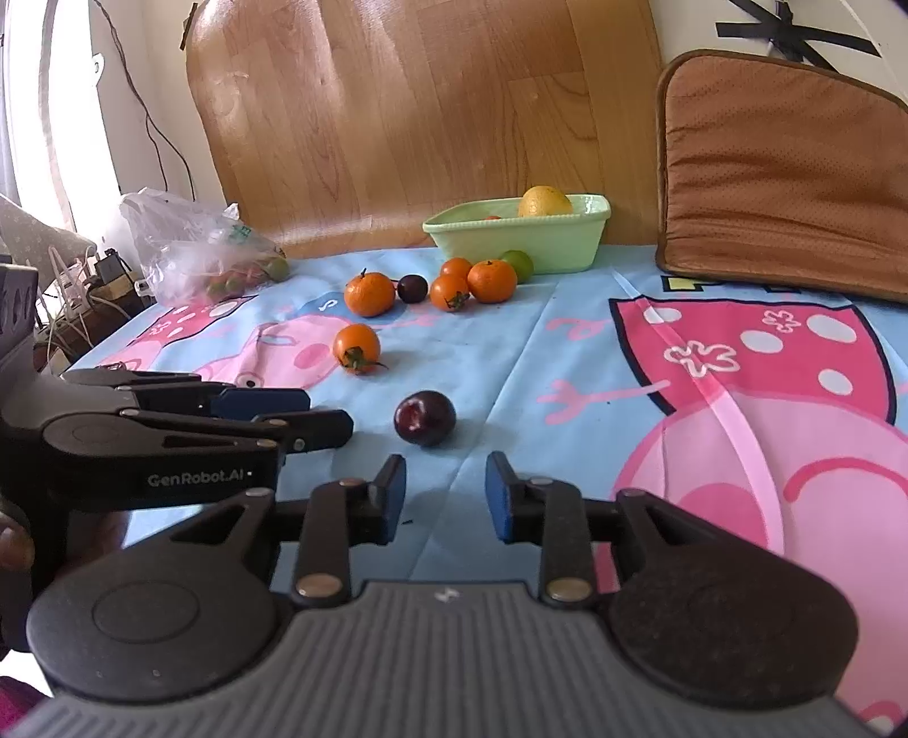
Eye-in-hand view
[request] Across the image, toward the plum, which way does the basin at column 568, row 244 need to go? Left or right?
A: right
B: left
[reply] B
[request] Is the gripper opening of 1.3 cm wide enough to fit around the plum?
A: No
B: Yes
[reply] A
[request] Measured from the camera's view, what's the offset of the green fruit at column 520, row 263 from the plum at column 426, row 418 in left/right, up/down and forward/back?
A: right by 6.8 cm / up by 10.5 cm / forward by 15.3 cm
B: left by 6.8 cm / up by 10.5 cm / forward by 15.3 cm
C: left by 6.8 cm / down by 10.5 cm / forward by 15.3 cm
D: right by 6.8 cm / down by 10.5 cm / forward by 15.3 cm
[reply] A
